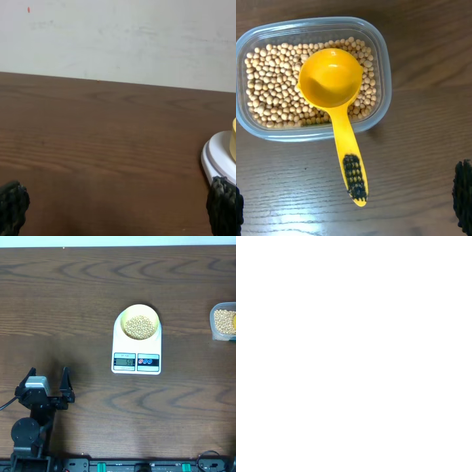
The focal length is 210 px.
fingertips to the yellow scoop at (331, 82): 0.149m
